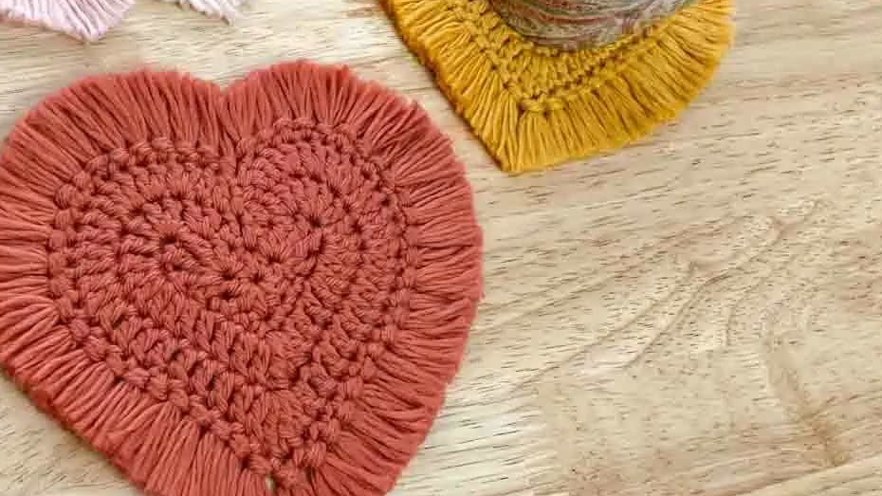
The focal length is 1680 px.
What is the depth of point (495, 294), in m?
0.448
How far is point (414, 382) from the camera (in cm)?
42.8
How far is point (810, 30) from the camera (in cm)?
51.1
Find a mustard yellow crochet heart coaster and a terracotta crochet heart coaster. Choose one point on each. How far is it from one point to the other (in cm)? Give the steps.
Mustard yellow crochet heart coaster: at (468, 29), depth ≈ 48.0 cm
Terracotta crochet heart coaster: at (231, 290), depth ≈ 42.9 cm
Gap in the image plane ≈ 9.3 cm
Depth gap = 48.0 - 42.9 = 5.1 cm
Distance = √(gap in the image plane² + depth gap²) = √(9.3² + 5.1²) = 10.6 cm
